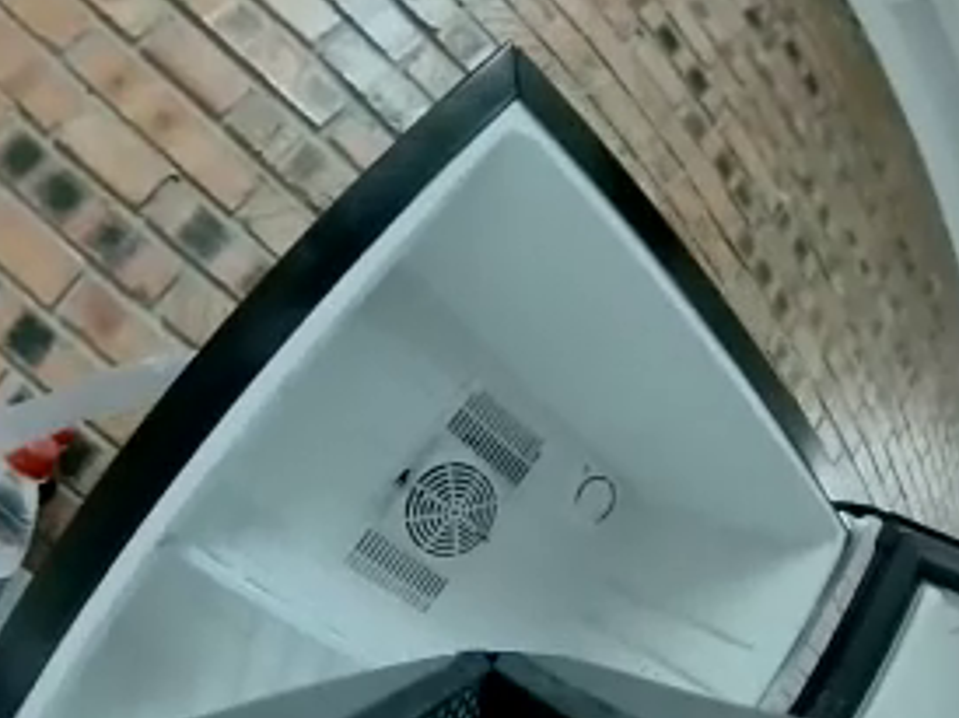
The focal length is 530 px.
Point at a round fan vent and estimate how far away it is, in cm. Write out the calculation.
Location: (453, 499)
Edge pixels: (449, 464), (449, 555)
Size in the image = 555 - 464 = 91 px
Physical size: about 7.9 cm
Distance from the camera = focal length * physical size / size in the image = 530 * 7.9 / 91 = 46.0 cm
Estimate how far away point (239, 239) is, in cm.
47.6
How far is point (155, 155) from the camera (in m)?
0.43
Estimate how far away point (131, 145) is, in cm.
41.9
